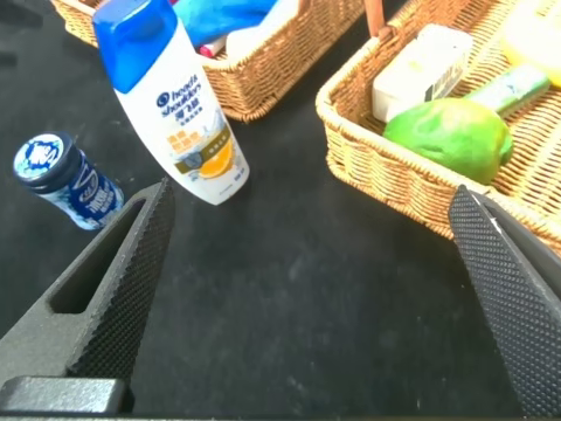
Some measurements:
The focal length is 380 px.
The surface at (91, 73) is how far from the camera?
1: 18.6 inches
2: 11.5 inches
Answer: 1
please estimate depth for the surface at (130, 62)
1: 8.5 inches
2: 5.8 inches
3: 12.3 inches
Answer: 1
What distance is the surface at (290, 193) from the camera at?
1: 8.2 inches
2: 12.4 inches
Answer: 2
